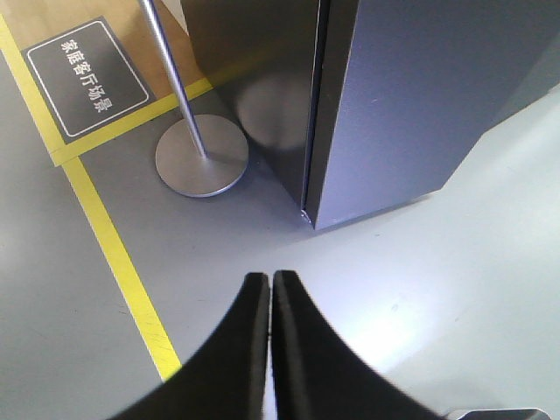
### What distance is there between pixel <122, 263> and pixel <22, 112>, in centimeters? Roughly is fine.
approx 61 centimeters

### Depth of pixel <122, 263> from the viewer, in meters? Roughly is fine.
Estimated at 1.15 meters.

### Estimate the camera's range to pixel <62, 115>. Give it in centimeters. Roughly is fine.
The depth is 134 centimeters.

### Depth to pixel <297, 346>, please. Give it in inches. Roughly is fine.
Depth: 3 inches.

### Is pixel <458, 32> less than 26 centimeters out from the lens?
No.

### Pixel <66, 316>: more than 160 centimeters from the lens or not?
No.

